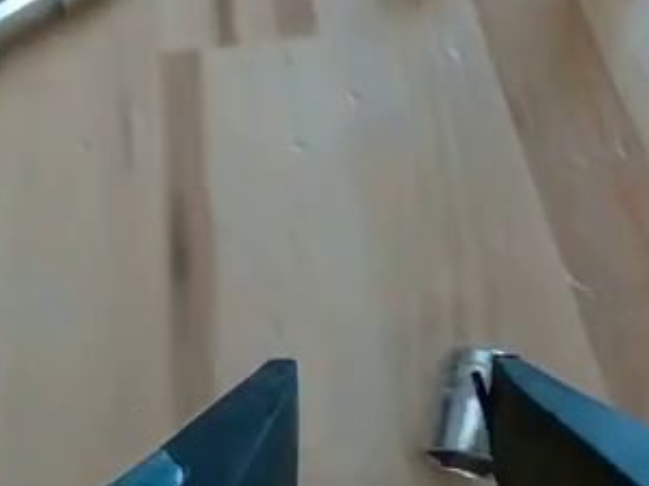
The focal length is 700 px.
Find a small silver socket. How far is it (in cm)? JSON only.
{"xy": [463, 413], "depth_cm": 13.9}
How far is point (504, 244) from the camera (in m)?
0.160
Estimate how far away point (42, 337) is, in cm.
15.1
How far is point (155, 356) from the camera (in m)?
0.148
